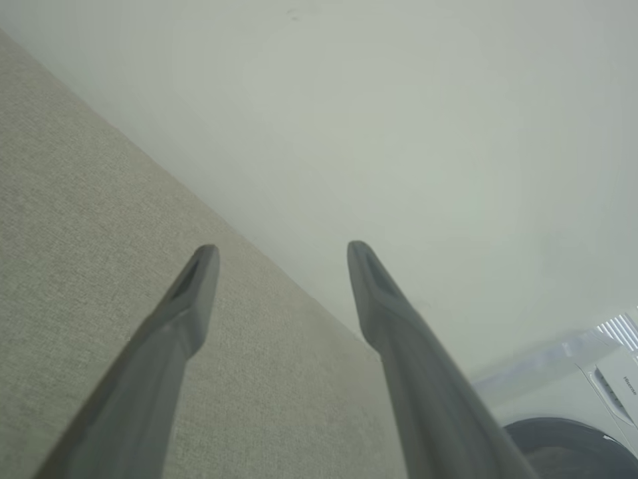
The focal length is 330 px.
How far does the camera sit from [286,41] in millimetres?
503

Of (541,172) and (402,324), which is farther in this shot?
(541,172)

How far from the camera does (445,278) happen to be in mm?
871

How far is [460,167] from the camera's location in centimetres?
69.6

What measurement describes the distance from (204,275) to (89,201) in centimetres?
23.3

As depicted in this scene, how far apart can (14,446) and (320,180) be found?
574 mm

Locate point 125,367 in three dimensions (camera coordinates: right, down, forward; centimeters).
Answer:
(-4.0, 2.6, 6.4)

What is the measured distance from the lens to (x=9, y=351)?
156 mm

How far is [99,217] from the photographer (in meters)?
0.255

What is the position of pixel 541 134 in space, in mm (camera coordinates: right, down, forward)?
(464, -219, 686)

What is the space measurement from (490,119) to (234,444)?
0.691 meters

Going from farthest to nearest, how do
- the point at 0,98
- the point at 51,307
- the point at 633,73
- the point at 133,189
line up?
the point at 633,73 > the point at 133,189 > the point at 0,98 > the point at 51,307

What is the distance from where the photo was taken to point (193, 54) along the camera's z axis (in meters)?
0.488

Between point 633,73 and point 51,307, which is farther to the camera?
point 633,73

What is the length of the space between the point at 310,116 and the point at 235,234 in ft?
0.867

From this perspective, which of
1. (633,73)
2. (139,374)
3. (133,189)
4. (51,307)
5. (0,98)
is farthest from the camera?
(633,73)

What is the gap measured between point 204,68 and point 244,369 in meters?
0.460

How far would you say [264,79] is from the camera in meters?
0.529

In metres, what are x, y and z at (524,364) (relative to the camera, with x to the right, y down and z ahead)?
(0.719, 0.437, 1.173)

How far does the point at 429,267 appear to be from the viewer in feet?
2.753

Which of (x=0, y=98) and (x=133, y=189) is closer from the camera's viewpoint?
(x=0, y=98)

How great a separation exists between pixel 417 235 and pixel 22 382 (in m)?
0.734

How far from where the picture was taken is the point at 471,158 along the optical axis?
687 millimetres
